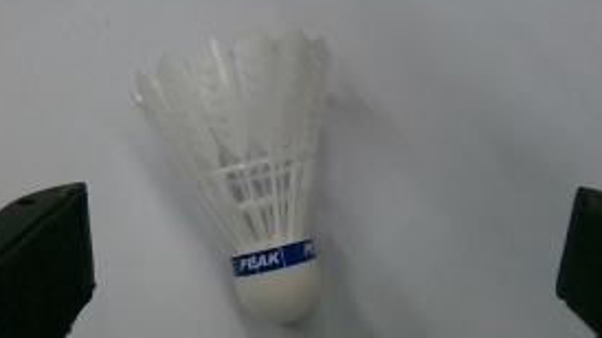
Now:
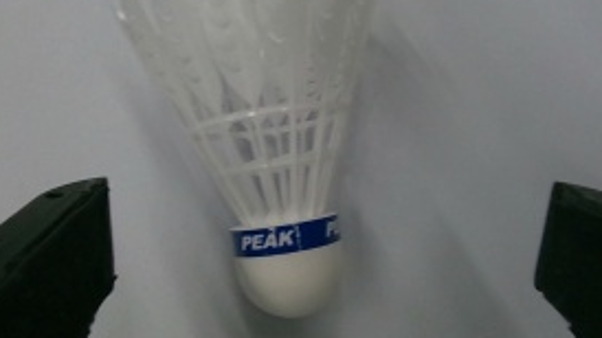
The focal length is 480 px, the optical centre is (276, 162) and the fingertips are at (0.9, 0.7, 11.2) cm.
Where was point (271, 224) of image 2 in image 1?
[261, 248]
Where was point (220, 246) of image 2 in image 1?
[222, 273]
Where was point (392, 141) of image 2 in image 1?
[354, 177]
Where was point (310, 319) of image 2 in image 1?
[298, 325]
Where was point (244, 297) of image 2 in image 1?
[243, 309]
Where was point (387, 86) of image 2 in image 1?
[347, 135]
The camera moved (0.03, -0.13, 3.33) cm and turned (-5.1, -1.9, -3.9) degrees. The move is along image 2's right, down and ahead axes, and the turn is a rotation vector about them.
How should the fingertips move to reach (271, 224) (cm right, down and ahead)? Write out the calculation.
Match in image 1: (261, 248)
Lens distortion: small
Corrected for the turn = (261, 248) rotated by (5.1, 1.9, 3.9) degrees = (273, 204)
Shift in y = 204 − 224 = -20 px
Pixels from centre = 204 − 162 = 42 px
Depth = (focal length × move down − pixels from centre × move ahead) ÷ shift = (480 × (-0.13) − 42 × 3.33) ÷ (-20) = (-62.4 − 139.86) ÷ (-20) = -202.26 ÷ (-20) = 10.1 cm
Right of the camera = (x − centre x) × depth ÷ focal length = (271 − 276) × 10.1 ÷ 480 = -0.1 cm
Down from the camera = (y − centre y) × depth ÷ focal length = (224 − 162) × 10.1 ÷ 480 = 1.3 cm
From the fingertips = (right, down, depth) − fingertips = (-0.1, 1.3, 10.1) − (0.9, 0.7, 11.2) = (-1.0, 0.6, -1.1) cm
Is that point where the fingertips would close? yes
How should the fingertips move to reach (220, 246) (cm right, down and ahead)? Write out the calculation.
Match in image 1: (222, 273)
Lens distortion: small
Corrected for the turn = (222, 273) rotated by (5.1, 1.9, 3.9) degrees = (233, 225)
Shift in y = 225 − 246 = -21 px
Pixels from centre = 225 − 162 = 63 px
Depth = (focal length × move down − pixels from centre × move ahead) ÷ shift = (480 × (-0.13) − 63 × 3.33) ÷ (-21) = (-62.4 − 209.79) ÷ (-21) = -272.19 ÷ (-21) = 13.0 cm
Right of the camera = (x − centre x) × depth ÷ focal length = (220 − 276) × 13.0 ÷ 480 = -1.5 cm
Down from the camera = (y − centre y) × depth ÷ focal length = (246 − 162) × 13.0 ÷ 480 = 2.3 cm
From the fingertips = (right, down, depth) − fingertips = (-1.5, 2.3, 13.0) − (0.9, 0.7, 11.2) = (-2.4, 1.6, 1.8) cm
Is that point where the fingertips would close? no
